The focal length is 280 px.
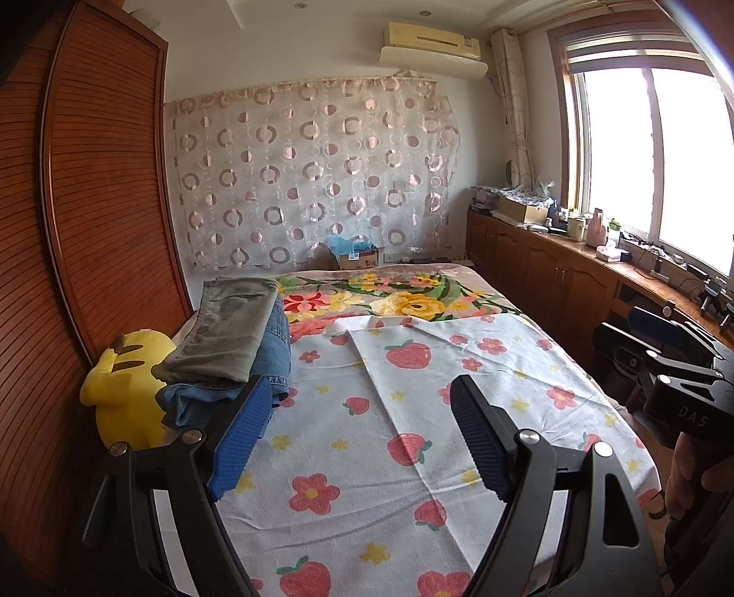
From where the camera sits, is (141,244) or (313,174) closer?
(141,244)

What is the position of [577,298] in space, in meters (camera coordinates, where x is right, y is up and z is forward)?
(1.175, 0.056, 1.195)

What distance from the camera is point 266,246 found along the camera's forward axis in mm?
2027

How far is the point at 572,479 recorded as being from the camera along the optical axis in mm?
51

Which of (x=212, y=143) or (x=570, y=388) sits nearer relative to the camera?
(x=570, y=388)

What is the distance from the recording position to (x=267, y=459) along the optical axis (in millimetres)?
285

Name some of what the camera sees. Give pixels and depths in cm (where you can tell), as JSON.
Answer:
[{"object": "yellow plush toy", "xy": [123, 391], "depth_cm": 40.7}, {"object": "cardboard box", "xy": [357, 257], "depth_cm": 195.5}, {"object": "strawberry-print sheet", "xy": [390, 481], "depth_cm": 25.8}, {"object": "wooden wardrobe", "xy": [91, 206]}, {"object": "floral blanket", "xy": [412, 295], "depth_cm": 127.3}]

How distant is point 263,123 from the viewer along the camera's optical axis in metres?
1.633

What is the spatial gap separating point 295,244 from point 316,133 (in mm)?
848

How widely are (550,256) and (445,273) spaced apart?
0.664 m

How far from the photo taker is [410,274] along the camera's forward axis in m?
1.504

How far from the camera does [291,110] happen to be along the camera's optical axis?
5.325 ft

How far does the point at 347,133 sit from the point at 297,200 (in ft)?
2.034

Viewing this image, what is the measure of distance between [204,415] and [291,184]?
6.278ft

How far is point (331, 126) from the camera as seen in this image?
1.723m

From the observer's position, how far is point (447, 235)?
85.84 inches

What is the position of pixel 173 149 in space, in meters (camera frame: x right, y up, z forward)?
(-1.424, 1.215, 1.565)

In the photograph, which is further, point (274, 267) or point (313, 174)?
point (274, 267)
